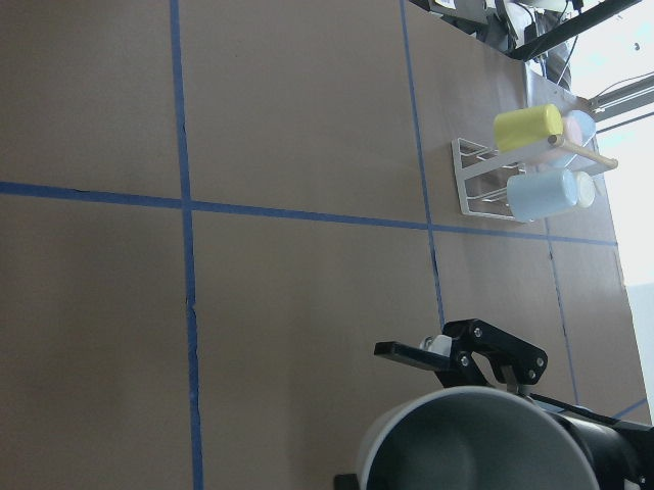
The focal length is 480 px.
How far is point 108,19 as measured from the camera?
0.46 metres

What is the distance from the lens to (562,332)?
0.95 meters

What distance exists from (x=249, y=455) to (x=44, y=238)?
0.28 m

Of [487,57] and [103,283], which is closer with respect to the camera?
[103,283]

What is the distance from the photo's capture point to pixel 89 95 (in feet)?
1.43

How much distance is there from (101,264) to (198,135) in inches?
6.72

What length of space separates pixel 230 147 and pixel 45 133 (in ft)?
0.59

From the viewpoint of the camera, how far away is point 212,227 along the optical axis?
1.612 feet

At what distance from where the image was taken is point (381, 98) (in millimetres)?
716

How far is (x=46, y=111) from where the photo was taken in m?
0.41

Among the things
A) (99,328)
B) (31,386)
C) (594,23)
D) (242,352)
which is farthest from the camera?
(594,23)

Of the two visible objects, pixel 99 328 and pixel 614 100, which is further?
pixel 614 100

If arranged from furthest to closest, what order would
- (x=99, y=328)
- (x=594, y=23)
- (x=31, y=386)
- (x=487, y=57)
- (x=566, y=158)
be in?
(x=594, y=23), (x=487, y=57), (x=566, y=158), (x=99, y=328), (x=31, y=386)

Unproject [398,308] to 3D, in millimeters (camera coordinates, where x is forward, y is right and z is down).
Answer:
(653, 97, 84)

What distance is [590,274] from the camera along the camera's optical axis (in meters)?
1.10

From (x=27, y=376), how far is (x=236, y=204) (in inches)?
9.78

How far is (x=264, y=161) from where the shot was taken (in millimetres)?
550

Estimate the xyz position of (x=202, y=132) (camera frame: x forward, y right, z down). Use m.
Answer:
(0.505, -0.132, -0.123)

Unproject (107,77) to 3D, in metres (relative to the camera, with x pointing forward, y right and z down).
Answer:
(0.450, -0.208, -0.162)

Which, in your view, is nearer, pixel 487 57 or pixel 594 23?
pixel 487 57

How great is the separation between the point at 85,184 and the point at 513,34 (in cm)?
117.2

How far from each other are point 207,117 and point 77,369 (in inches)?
11.04

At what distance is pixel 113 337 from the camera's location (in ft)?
1.35
